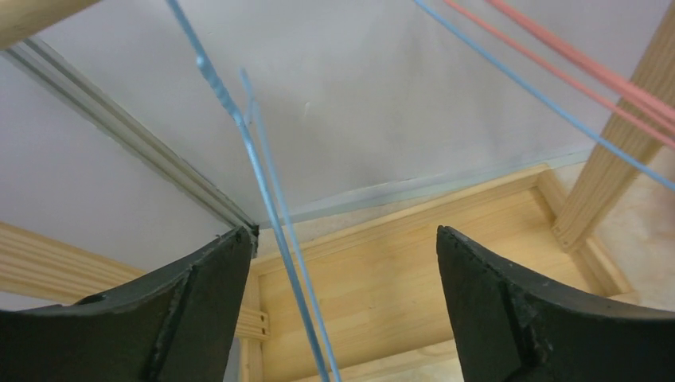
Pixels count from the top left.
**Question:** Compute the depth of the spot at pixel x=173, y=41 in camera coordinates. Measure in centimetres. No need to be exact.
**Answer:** It's 42 centimetres away.

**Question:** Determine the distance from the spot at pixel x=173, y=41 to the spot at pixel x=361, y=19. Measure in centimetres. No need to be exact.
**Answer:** Looks like 23 centimetres.

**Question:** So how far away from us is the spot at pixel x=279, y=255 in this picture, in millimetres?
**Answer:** 629 millimetres.

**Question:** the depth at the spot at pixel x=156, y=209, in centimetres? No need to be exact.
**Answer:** 55 centimetres or so.

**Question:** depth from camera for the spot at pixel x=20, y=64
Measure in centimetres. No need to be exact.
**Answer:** I'd say 39 centimetres.

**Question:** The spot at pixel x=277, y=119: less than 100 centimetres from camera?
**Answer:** yes

